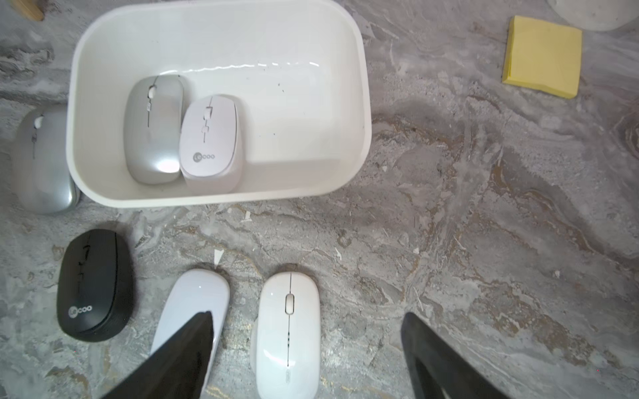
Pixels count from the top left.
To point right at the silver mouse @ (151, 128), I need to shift 15.8 centimeters left and 4.5 centimeters up.
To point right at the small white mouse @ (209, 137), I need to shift 9.6 centimeters left and 3.9 centimeters up.
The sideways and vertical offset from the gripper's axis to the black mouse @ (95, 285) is 19.4 centimeters left and 7.1 centimeters down.
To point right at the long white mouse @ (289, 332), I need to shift 1.6 centimeters left and 10.1 centimeters down.
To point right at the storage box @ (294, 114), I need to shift 1.6 centimeters left and 5.3 centimeters up.
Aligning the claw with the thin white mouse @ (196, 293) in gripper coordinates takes 10.6 centimeters left and 8.4 centimeters down.
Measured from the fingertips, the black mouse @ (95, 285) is 22.4 centimeters away.
